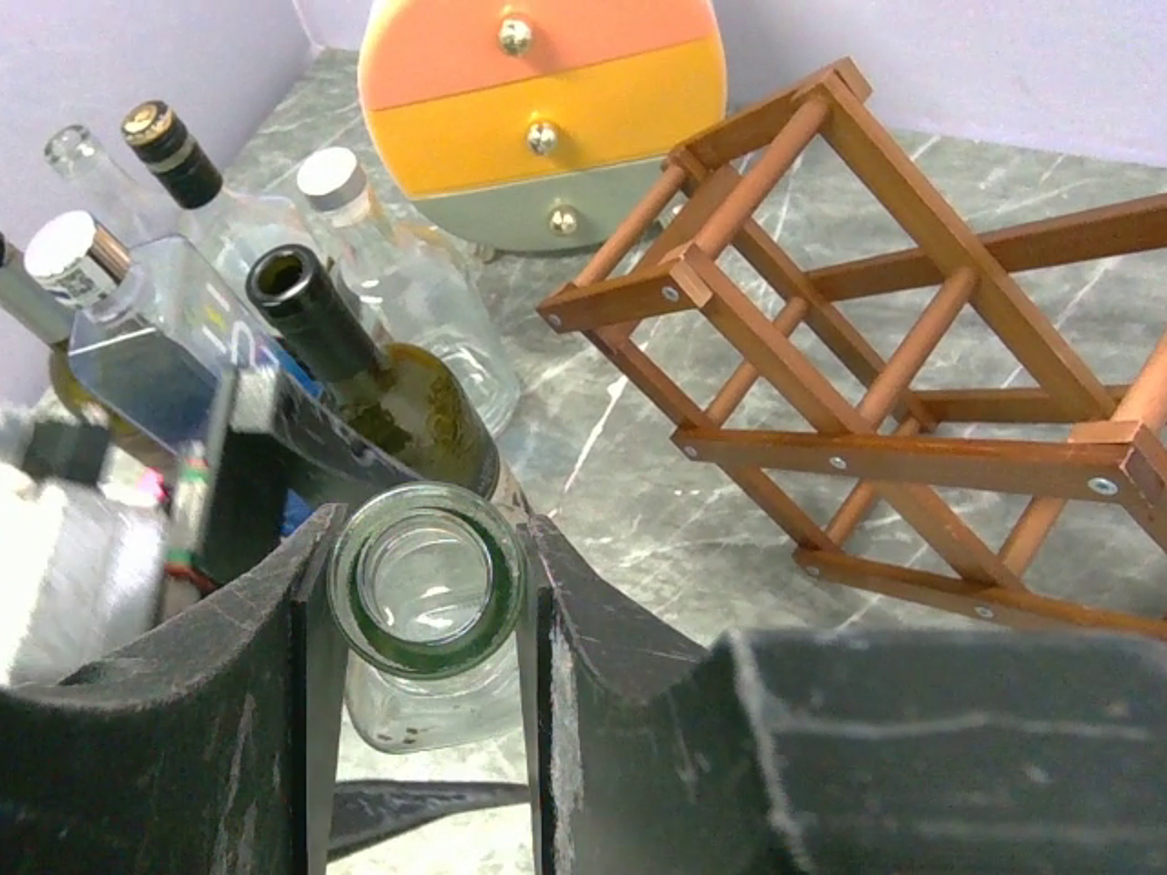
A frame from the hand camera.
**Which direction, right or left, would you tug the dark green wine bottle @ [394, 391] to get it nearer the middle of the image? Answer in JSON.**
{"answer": "right"}

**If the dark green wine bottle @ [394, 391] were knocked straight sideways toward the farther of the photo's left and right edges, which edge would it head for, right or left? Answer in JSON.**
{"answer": "right"}

